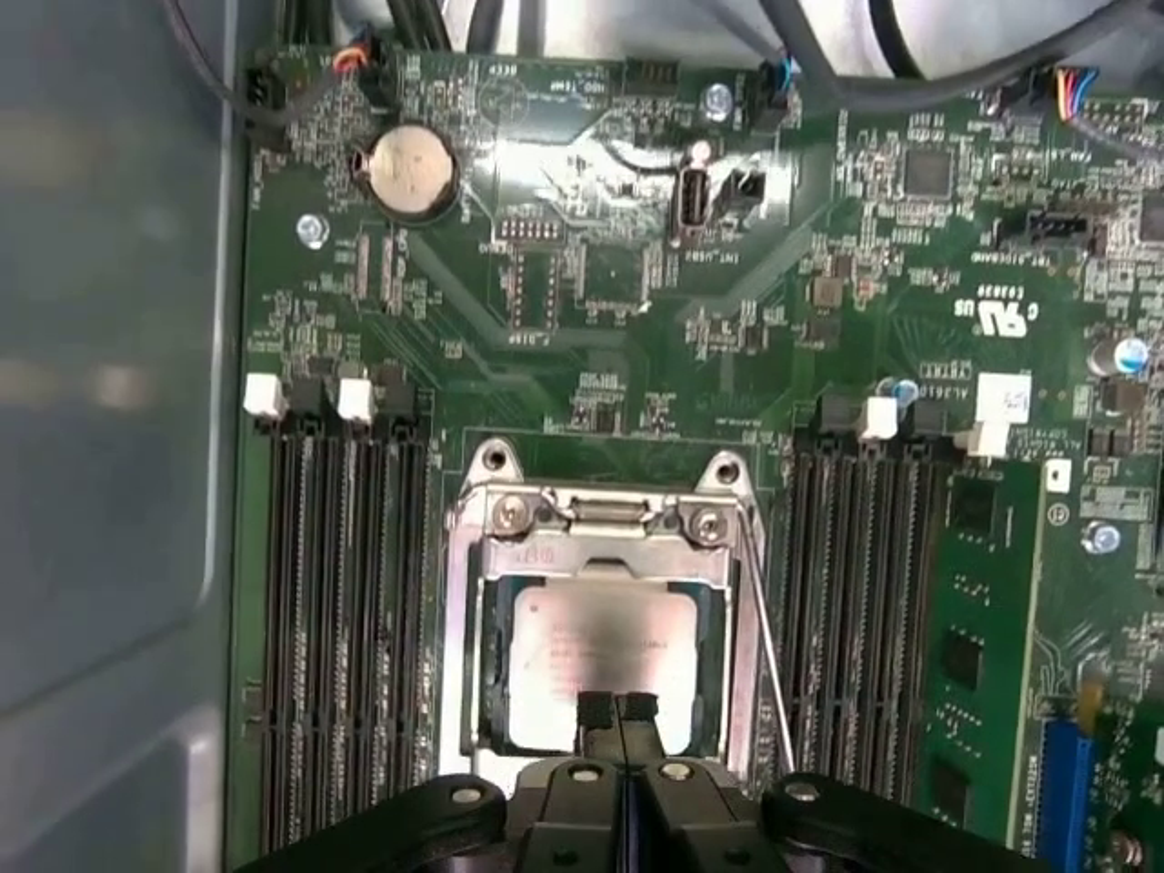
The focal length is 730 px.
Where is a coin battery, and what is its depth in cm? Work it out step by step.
Position in the image: (410, 173)
Edge pixels: (382, 132), (438, 215)
Span in pixels = sqrt((438 - 382)^2 + (215 - 132)^2) = 100 px
Real span: about 2.2 cm
Depth = focal length * real span / span in pixels = 730 * 2.2 / 100 = 16.1 cm
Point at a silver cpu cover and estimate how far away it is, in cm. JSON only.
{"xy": [601, 519], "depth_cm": 16.8}
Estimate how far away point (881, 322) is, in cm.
17.3
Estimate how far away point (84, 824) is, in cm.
13.1
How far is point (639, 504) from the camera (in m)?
0.17
